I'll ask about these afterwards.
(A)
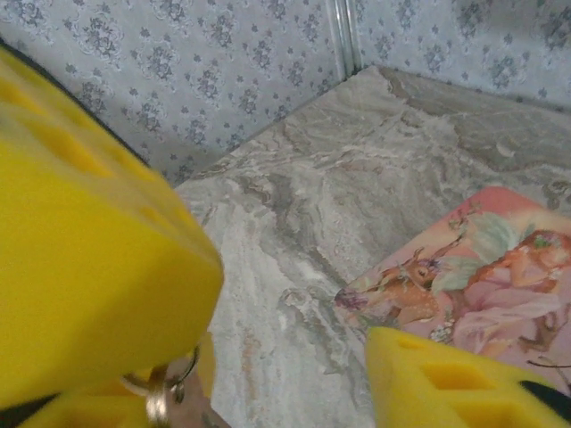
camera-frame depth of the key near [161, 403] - 6.0 centimeters.
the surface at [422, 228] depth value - 38.9 centimeters.
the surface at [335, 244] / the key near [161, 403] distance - 35.5 centimeters.
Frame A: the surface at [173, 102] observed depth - 58.5 centimeters.
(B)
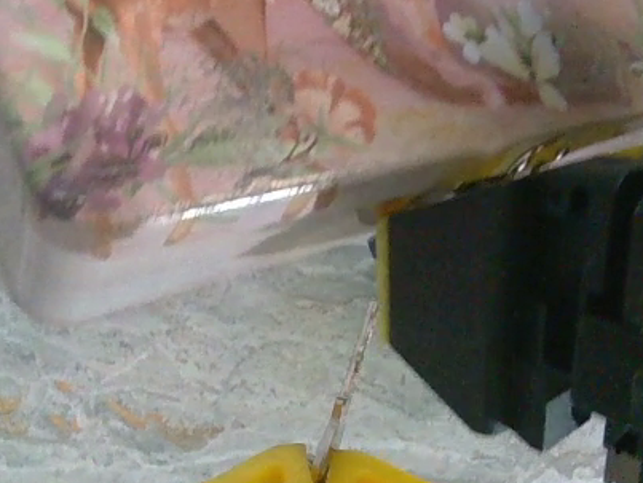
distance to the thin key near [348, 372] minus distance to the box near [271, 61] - 8.5 centimeters.
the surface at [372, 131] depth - 12.2 centimeters.
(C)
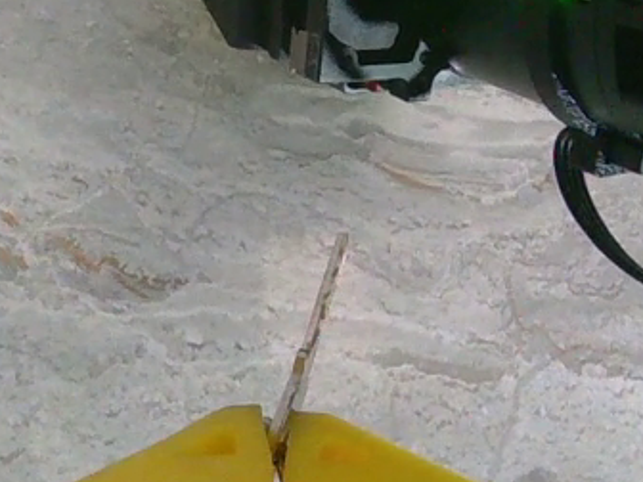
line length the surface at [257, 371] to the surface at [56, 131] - 7.9 centimeters.
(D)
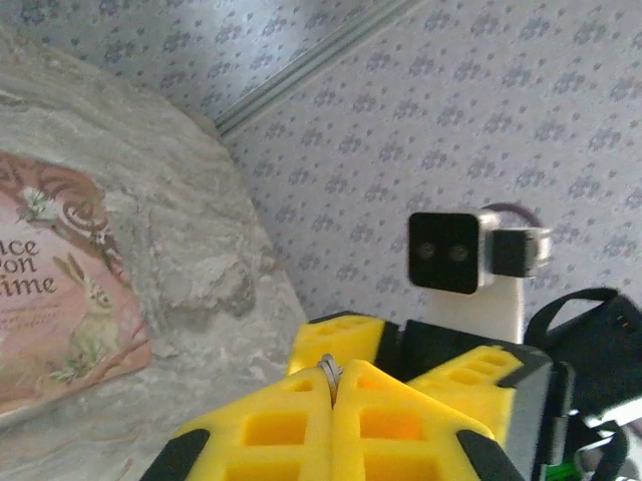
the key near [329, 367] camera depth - 8.6 centimeters.
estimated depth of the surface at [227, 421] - 6.6 centimeters.
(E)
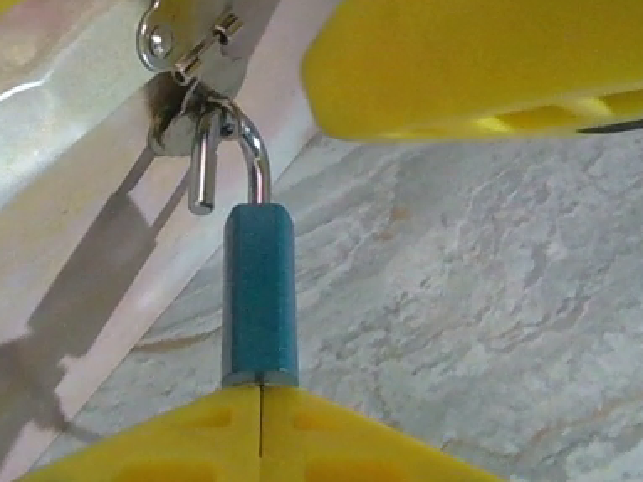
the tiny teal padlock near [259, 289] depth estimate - 9.7 centimeters.
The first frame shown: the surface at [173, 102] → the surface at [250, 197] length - 22.7 centimeters.
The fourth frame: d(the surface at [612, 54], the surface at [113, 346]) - 83.4 centimeters.
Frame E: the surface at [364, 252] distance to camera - 16.3 centimeters.
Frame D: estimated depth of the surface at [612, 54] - 65.5 centimeters.
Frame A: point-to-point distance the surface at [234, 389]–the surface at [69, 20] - 50.2 centimeters.
